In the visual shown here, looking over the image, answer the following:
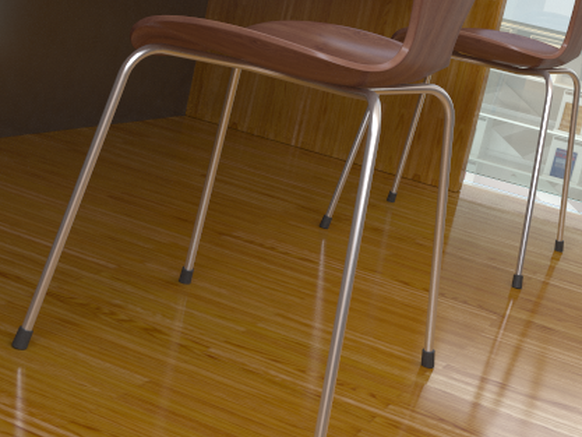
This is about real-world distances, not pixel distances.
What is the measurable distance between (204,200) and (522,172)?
4.80 ft

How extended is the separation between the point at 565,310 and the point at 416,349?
1.57 ft

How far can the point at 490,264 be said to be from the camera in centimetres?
228

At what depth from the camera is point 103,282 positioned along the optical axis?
5.48ft

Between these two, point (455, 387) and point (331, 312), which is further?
point (331, 312)

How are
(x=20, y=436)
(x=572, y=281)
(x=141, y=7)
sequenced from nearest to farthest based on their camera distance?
(x=20, y=436), (x=572, y=281), (x=141, y=7)

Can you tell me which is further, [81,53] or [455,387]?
[81,53]

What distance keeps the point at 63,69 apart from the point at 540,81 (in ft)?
3.73

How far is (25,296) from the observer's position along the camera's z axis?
1.54 m

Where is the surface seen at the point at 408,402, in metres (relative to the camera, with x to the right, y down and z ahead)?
(0.14, 0.22, 1.49)

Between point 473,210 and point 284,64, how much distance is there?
1.55 m

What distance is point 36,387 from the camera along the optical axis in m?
1.28

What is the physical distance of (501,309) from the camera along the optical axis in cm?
199

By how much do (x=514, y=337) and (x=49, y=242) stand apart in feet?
2.28

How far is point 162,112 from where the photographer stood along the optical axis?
9.94 feet

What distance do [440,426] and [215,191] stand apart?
3.33 feet

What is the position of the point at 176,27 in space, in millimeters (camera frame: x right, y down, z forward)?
(-121, -202, 1292)

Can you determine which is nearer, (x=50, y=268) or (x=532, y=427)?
(x=50, y=268)

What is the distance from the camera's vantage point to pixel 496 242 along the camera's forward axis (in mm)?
2479

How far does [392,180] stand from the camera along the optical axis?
2891 millimetres

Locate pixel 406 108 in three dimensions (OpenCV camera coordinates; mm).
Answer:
(273, -262, 2931)

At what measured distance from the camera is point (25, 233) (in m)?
1.81

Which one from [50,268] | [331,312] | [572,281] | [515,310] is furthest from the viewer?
[572,281]
